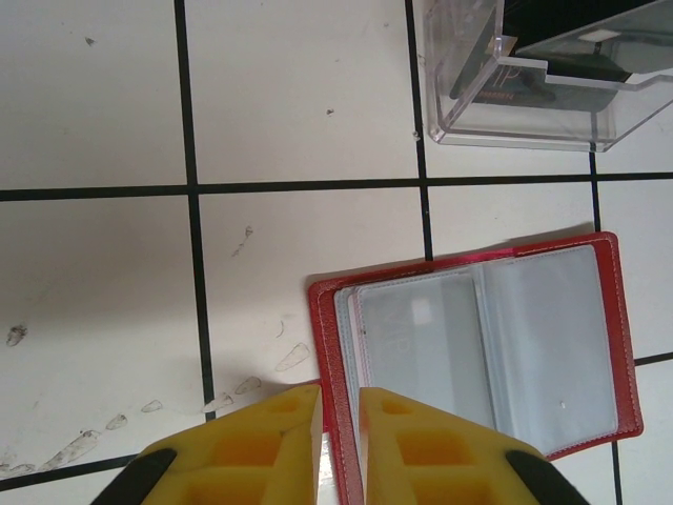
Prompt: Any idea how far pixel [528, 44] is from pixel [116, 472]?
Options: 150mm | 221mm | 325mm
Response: 221mm

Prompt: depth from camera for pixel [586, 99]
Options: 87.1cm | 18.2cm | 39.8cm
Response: 18.2cm

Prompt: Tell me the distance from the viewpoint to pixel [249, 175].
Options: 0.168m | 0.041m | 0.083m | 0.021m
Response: 0.168m

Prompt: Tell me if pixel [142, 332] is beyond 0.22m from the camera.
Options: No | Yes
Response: No

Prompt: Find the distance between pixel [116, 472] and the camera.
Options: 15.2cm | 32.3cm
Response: 15.2cm

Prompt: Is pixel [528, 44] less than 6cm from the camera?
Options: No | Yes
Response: No

